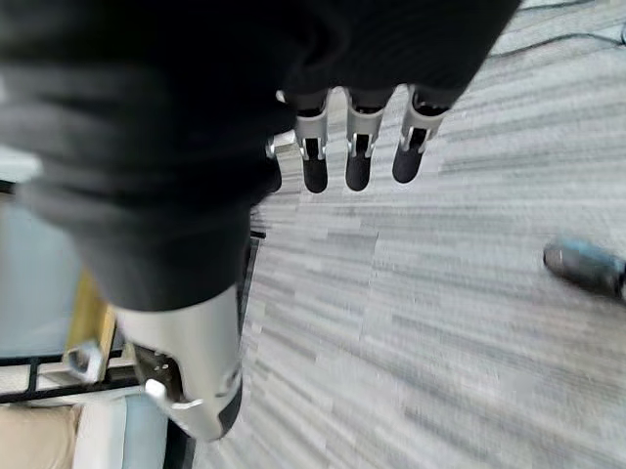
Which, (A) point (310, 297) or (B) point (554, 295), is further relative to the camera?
(A) point (310, 297)

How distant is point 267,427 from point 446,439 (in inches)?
24.03

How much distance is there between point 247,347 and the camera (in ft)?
3.90

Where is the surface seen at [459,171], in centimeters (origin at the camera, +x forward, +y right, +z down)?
(67.5, 35.1, -17.4)

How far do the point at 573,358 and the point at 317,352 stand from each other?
1.915 ft

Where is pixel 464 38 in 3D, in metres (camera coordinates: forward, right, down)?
(0.063, 0.034, -0.043)

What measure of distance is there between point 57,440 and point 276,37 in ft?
6.08

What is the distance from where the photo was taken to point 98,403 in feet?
3.90

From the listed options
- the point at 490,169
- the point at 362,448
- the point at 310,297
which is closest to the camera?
the point at 490,169

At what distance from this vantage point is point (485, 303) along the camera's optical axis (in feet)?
1.95

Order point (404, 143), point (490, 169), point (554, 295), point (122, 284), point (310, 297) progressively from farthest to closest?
point (310, 297) → point (490, 169) → point (554, 295) → point (404, 143) → point (122, 284)

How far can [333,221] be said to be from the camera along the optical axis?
0.94m

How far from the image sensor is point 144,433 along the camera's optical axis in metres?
1.20

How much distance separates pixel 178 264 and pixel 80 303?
4.104 feet

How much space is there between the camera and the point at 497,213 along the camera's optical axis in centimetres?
60.3

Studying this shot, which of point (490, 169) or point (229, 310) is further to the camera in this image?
point (490, 169)

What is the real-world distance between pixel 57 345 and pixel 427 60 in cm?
133.4

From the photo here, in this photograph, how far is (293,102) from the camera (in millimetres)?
100

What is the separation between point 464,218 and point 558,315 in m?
0.24

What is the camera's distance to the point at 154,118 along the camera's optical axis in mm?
45

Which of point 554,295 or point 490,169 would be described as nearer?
point 554,295

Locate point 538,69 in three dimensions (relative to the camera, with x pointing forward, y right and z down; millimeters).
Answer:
(588, 462, -350)

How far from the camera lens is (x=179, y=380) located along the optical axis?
7.1cm
